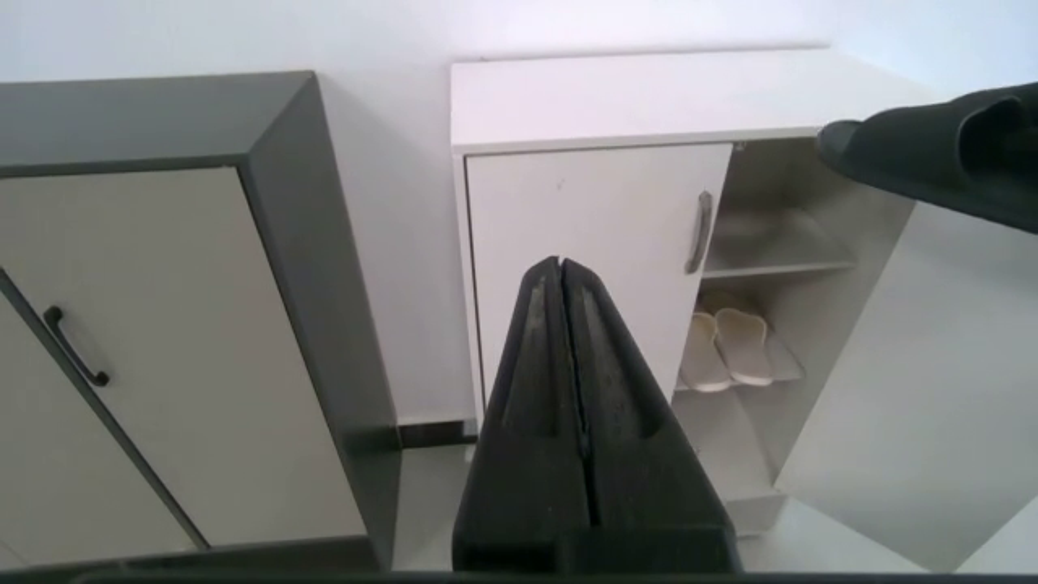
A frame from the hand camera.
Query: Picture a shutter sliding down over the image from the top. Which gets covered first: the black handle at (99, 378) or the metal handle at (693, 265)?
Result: the metal handle
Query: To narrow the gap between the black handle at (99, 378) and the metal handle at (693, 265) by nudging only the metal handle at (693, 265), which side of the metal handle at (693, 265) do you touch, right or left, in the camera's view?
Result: right
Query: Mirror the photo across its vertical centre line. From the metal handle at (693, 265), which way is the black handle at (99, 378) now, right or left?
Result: right
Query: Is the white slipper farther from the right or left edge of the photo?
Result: left
